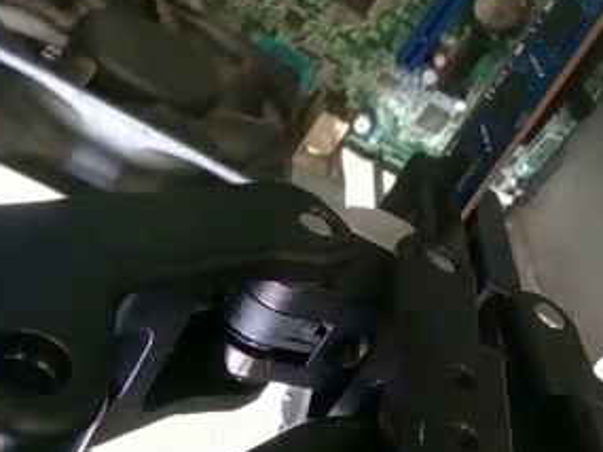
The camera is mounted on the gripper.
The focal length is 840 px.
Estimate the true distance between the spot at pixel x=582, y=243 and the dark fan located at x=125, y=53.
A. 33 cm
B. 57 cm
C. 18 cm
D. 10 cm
C
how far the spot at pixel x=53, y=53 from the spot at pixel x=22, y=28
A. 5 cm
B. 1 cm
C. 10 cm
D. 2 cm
B
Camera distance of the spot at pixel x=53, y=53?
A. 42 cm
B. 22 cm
B
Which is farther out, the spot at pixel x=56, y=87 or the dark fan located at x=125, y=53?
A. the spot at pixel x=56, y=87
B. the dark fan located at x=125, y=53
B
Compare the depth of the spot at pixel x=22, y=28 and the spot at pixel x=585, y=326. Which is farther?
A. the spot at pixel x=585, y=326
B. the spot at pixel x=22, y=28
A
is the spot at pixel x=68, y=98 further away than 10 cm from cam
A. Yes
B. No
A
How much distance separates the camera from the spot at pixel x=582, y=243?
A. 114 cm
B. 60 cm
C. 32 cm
C
